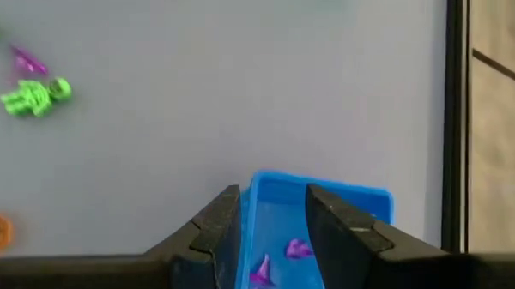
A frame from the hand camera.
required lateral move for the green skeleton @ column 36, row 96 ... Left
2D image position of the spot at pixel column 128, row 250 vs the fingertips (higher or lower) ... Lower
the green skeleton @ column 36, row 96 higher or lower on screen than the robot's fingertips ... Higher
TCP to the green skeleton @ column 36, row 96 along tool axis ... 66 mm
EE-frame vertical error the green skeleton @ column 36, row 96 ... Up: 31 mm
